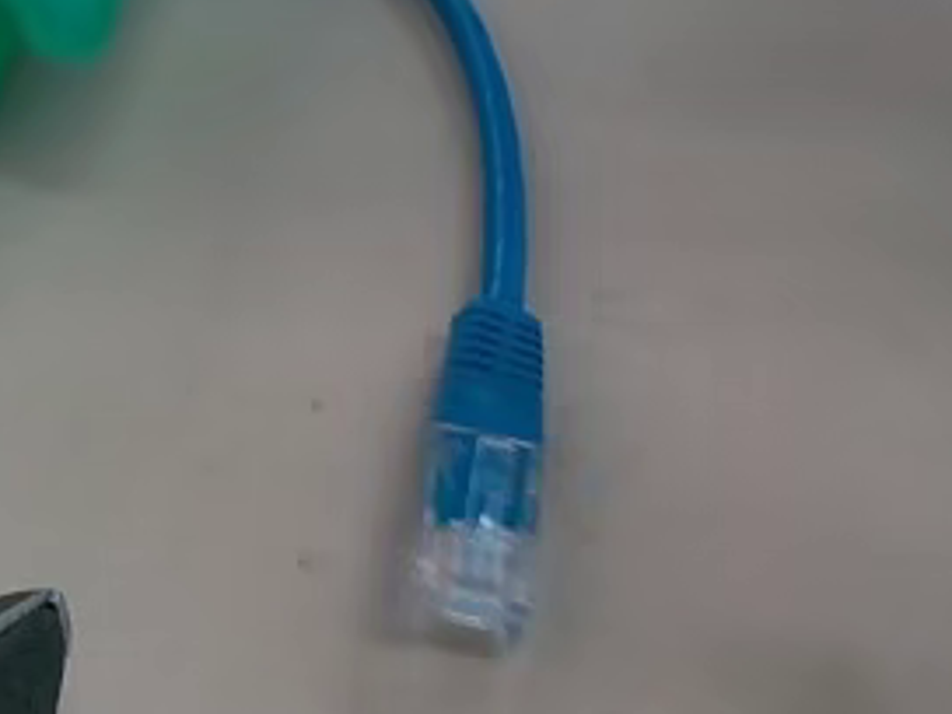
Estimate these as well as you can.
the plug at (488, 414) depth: 14 cm.
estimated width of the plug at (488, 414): 1 cm.
